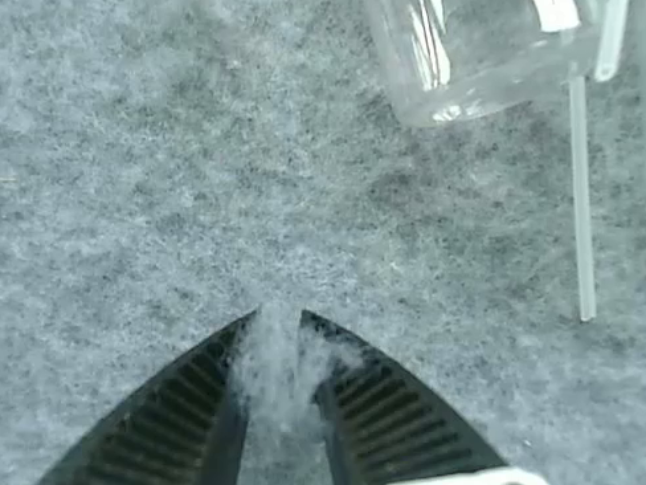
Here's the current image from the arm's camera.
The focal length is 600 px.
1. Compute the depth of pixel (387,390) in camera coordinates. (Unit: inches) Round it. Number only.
4
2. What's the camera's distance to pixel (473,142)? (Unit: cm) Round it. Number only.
14
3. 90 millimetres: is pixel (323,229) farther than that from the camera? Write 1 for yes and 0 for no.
1
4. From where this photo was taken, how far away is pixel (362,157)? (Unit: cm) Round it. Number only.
14
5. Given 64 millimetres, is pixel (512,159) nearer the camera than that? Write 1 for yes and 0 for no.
0
